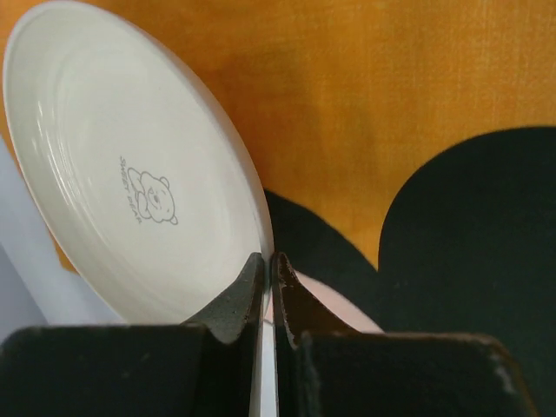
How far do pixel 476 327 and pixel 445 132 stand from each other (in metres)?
0.098

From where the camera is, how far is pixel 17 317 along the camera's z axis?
1.955 feet

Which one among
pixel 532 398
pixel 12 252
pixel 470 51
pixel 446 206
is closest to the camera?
pixel 470 51

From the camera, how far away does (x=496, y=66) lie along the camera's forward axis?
11.3 cm

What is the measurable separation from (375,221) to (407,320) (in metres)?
0.061

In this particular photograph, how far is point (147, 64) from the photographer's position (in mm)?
147

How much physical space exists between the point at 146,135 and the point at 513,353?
211 mm

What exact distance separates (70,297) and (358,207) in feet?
1.451

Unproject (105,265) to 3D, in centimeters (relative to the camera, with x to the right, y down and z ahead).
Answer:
(-12.4, 3.9, 24.4)

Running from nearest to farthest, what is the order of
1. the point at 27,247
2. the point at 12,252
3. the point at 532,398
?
the point at 532,398 → the point at 27,247 → the point at 12,252

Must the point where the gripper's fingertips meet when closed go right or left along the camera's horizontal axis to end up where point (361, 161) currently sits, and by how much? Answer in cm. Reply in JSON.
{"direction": "right", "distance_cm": 4.1}

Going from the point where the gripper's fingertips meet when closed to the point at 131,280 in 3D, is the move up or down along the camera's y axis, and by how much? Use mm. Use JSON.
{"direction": "down", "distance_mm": 29}

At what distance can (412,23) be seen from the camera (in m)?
0.119

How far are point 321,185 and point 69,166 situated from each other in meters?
0.172

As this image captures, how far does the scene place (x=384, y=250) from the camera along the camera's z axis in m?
0.170

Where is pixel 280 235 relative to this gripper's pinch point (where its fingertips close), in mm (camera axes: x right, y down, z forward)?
(5, -6, 51)

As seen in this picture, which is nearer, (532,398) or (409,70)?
(409,70)

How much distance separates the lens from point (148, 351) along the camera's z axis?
3.2cm

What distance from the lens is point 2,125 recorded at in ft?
1.032

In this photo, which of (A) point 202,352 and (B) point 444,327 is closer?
(A) point 202,352

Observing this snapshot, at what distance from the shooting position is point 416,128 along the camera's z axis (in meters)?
0.135

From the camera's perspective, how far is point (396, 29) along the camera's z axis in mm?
123

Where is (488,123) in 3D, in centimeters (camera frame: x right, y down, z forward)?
(7.6, -3.2, 12.2)

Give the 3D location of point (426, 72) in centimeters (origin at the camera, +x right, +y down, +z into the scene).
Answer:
(5.5, -5.1, 12.4)

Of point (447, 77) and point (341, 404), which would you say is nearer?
point (341, 404)

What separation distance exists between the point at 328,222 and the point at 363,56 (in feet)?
0.267

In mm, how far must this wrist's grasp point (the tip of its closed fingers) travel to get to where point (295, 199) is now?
45
